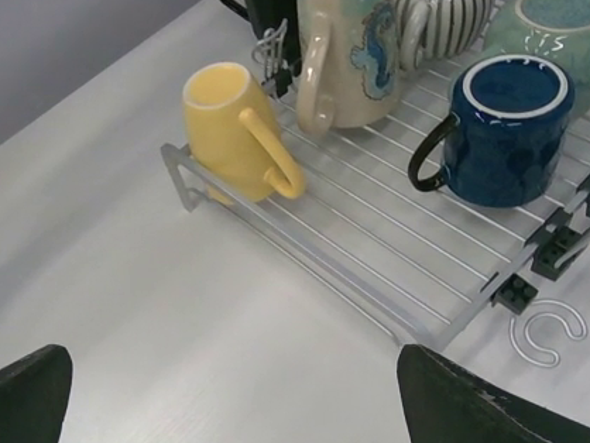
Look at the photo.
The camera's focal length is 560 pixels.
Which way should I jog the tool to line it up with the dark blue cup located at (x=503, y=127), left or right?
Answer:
Right, as far as I can tell.
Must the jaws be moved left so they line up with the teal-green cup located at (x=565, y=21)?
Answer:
no
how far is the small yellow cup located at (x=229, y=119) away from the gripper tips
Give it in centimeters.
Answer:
Looks like 31.5cm.
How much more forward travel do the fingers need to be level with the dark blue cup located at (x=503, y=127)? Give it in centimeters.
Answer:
About 24.7cm, forward only.
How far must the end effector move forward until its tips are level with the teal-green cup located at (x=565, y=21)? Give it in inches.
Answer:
That'd be 13.5in.
